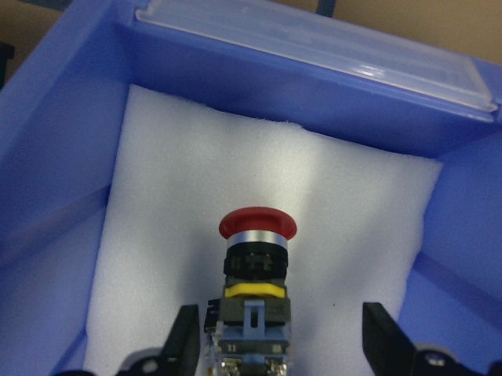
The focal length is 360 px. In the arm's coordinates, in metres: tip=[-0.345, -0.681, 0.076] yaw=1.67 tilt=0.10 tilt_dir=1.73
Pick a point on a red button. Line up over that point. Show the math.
Red button: pixel (255, 217)
Spot straight below the gripper: (279, 320)
Offset right in the picture ≈ -0.009 m
Offset up in the picture ≈ 0.044 m
Picture right, in the arm's axes = (cos(yaw), sin(yaw)) = (cos(1.67), sin(1.67)) = (-0.099, 0.995)
Picture up, in the arm's axes = (-sin(yaw), cos(yaw)) = (-0.995, -0.099)
Move = offset right × picture right + offset up × picture up = -0.009 × (-0.099, 0.995) + 0.044 × (-0.995, -0.099) = (-0.043, -0.013) m
Target = tip + move = (-0.345, -0.681) + (-0.043, -0.013) = (-0.388, -0.694) m
Distance to move = √((-0.043)² + (-0.013)²) = 0.045 m
Already lined up (within 0.02 m)? 0.045 ≥ 0.02, so no
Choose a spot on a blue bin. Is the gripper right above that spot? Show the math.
Blue bin: pixel (63, 102)
Spot straight below the gripper: (279, 320)
Offset right in the picture ≈ -0.073 m
Offset up in the picture ≈ 0.092 m
Picture right, in the arm's axes = (cos(yaw), sin(yaw)) = (cos(1.67), sin(1.67)) = (-0.099, 0.995)
Picture up, in the arm's axes = (-sin(yaw), cos(yaw)) = (-0.995, -0.099)
Move = offset right × picture right + offset up × picture up = -0.073 × (-0.099, 0.995) + 0.092 × (-0.995, -0.099) = (-0.084, -0.082) m
Target = tip + move = (-0.345, -0.681) + (-0.084, -0.082) = (-0.429, -0.763) m
Distance to move = √((-0.084)² + (-0.082)²) = 0.117 m
Lined up (within 0.02 m)? 0.117 ≥ 0.02, so no
